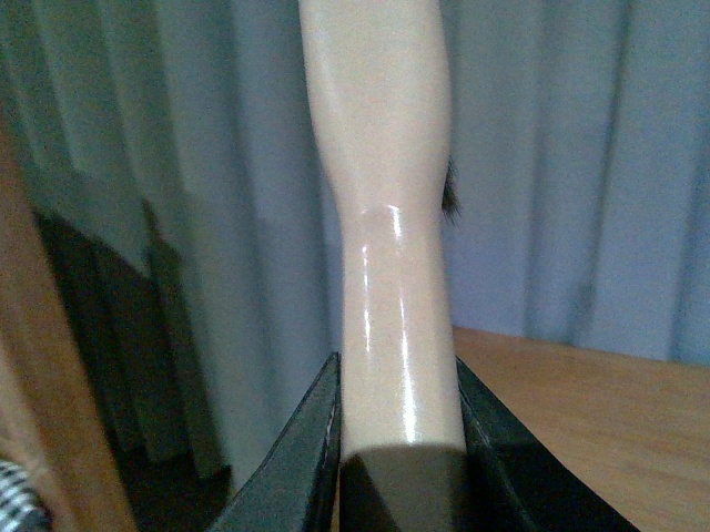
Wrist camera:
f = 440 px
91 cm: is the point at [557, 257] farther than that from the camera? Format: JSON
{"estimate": false}
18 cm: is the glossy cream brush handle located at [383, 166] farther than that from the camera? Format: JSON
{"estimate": false}
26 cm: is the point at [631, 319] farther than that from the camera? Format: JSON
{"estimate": true}
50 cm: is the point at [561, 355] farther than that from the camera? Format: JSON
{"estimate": true}
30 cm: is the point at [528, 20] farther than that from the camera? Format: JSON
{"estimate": true}
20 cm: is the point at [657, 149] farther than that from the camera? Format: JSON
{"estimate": true}
